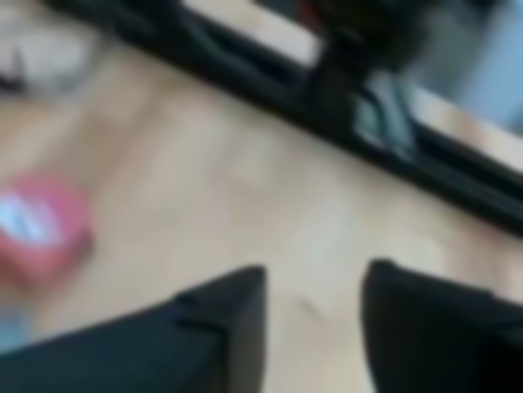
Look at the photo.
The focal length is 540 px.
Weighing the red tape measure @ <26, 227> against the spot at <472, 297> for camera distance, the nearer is the spot at <472, 297>.
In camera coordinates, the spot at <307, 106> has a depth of 46.3 cm.
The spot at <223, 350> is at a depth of 6.3 cm.
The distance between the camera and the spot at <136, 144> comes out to 38.0 cm.
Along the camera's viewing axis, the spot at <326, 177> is 43.5 cm out.
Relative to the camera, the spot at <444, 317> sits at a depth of 7.4 cm.
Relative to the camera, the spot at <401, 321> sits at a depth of 8.6 cm.
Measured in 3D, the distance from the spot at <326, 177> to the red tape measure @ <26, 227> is 23.5 cm.
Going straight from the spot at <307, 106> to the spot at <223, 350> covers 41.4 cm.
